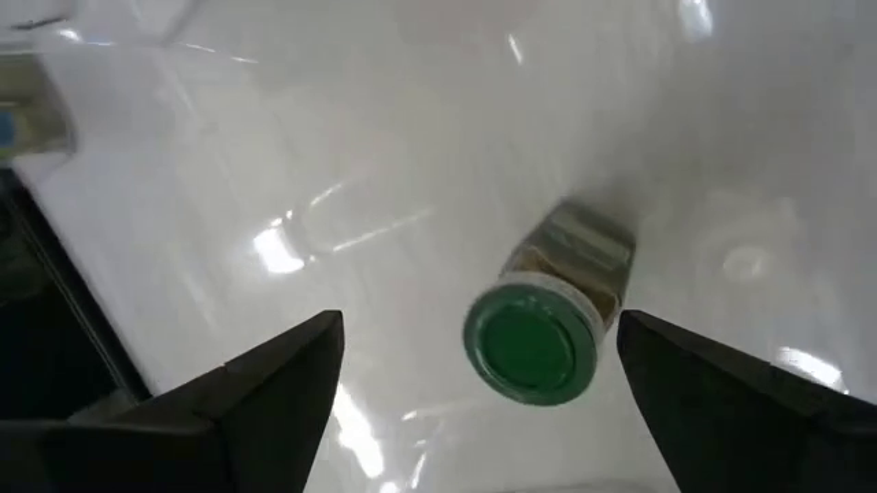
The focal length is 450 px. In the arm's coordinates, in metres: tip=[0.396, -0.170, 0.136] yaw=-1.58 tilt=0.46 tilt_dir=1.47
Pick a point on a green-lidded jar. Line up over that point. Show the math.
Green-lidded jar: at (540, 319)
Where the gripper would land: (529, 275)
Offset right in the picture ≈ 0.008 m
Offset up in the picture ≈ -0.009 m
Picture right, in the arm's axes = (cos(yaw), sin(yaw)) = (cos(-1.58), sin(-1.58)) = (-0.009, -1.000)
Picture up, in the arm's axes = (-sin(yaw), cos(yaw)) = (1.000, -0.009)
Move = offset right × picture right + offset up × picture up = 0.008 × (-0.009, -1.000) + (-0.009) × (1.000, -0.009) = (-0.009, -0.008) m
Goal = tip + move = (0.396, -0.170) + (-0.009, -0.008) = (0.387, -0.178) m
Distance to move = √((-0.009)² + (-0.008)²) = 0.012 m
Lined up already (within 0.02 m)? 0.012 < 0.02, so yes
